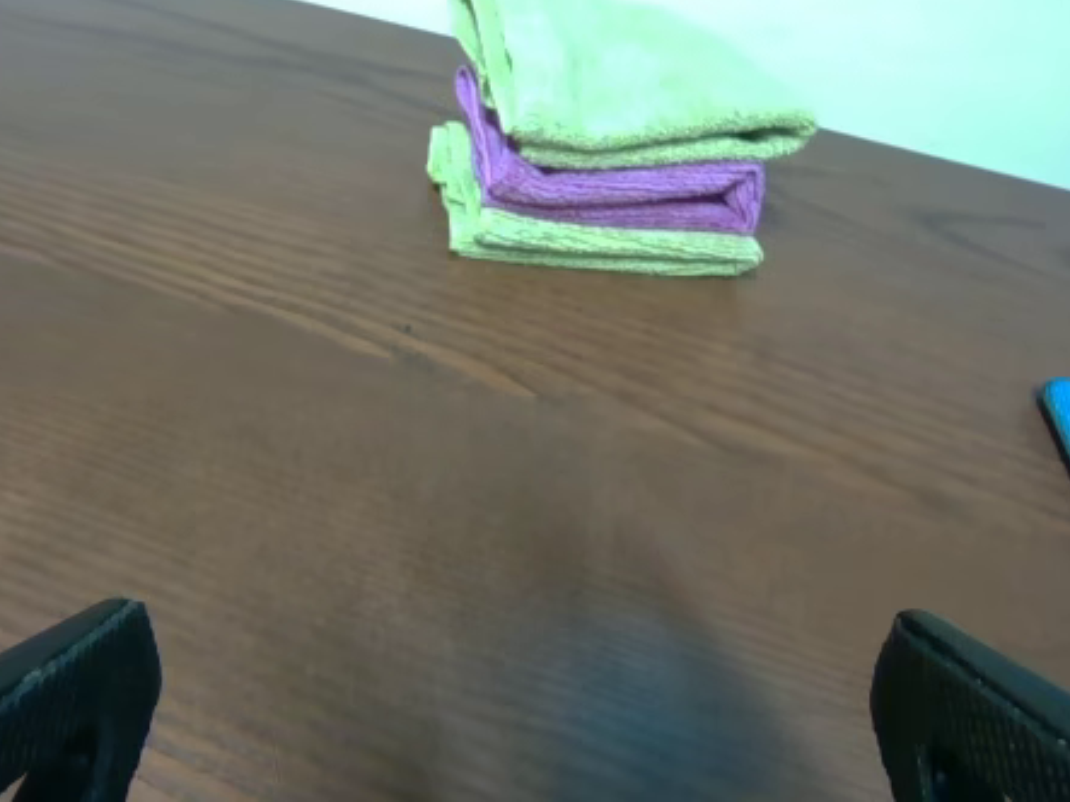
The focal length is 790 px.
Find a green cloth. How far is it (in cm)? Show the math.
Position in the image: (619, 90)
Endpoints: (457, 36), (787, 153)
Apparent span = sqrt((787 - 457)^2 + (153 - 36)^2) = 350 px
Physical span ≈ 16.4 cm
Depth = focal length * physical span / apparent span = 790 * 16.4 / 350 = 37.0 cm
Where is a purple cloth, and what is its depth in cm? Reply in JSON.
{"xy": [701, 196], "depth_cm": 37.7}
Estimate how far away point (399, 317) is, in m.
0.349
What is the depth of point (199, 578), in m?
0.246
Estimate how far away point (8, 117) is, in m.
0.422
